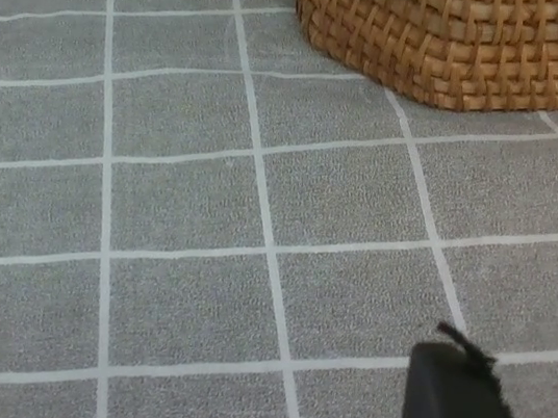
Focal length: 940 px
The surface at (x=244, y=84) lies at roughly 33.5 cm from the camera.
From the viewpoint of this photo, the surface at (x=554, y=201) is 30.7 cm away.
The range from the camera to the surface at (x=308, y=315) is 26.8 cm.
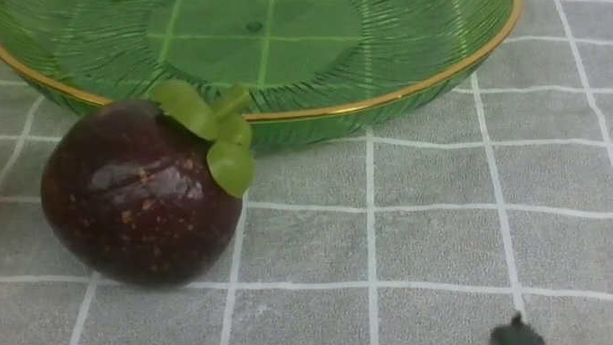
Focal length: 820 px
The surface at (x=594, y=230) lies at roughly 30.4 cm from the camera.
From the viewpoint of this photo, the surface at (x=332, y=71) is 38.1 cm away.
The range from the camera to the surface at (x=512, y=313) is 27.6 cm.
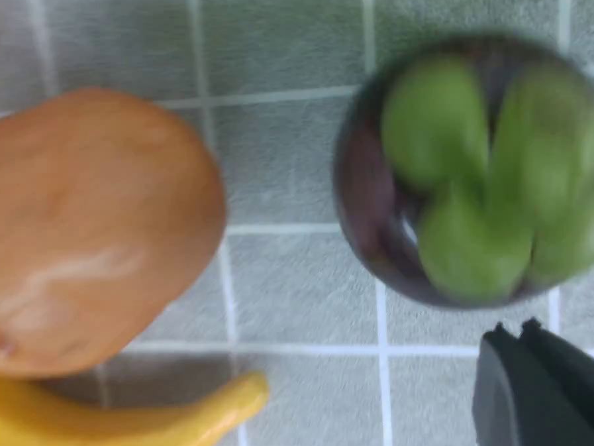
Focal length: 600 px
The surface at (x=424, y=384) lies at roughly 19.0 cm from the camera.
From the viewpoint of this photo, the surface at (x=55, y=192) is 13.5 cm away.
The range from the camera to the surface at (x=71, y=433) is 18.9 cm.
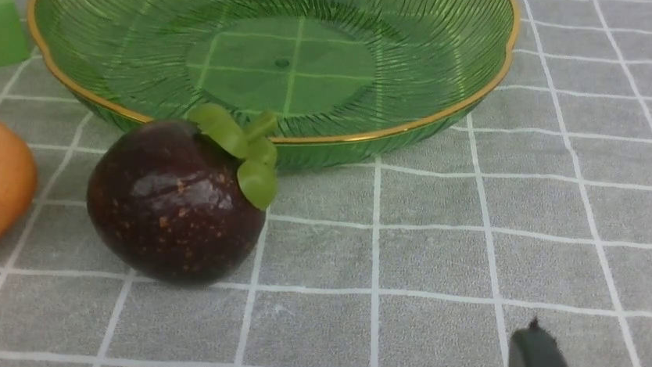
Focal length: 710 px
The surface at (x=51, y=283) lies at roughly 28.2 cm from the camera.
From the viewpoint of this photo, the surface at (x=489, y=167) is 34.4 cm away.
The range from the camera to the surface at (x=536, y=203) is 32.6 cm.
